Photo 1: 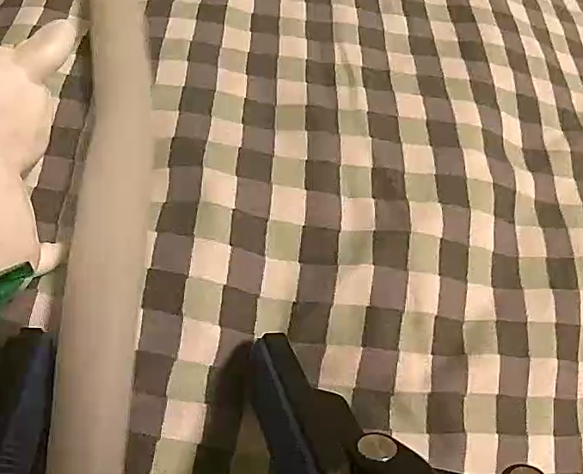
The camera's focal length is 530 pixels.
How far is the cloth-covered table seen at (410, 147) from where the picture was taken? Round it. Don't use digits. Fifteen centimetres
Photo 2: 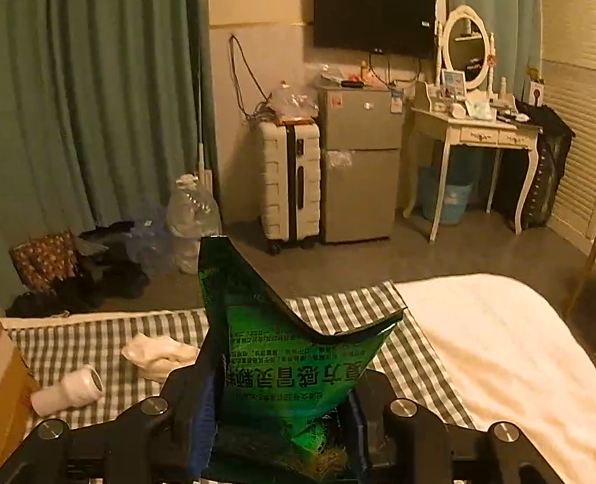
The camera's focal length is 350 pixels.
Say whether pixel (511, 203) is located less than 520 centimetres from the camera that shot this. Yes
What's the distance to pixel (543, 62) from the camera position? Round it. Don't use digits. One hundred eighty-four centimetres
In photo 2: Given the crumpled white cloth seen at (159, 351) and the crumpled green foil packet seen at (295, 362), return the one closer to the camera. The crumpled green foil packet
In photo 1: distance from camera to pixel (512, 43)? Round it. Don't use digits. Eighteen centimetres
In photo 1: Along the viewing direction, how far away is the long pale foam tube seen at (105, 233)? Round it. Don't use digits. Eleven centimetres
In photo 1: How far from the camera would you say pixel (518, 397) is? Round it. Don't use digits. Twelve centimetres
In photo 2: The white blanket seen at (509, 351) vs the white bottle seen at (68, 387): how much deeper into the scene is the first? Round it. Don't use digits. Ten centimetres
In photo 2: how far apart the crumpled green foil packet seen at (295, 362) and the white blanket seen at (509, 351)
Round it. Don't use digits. Forty-seven centimetres
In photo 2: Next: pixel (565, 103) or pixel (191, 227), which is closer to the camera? Pixel (191, 227)
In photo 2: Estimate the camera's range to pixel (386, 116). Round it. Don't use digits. One hundred sixty centimetres
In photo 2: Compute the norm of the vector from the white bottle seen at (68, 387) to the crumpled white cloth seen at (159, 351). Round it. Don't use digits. Thirteen centimetres
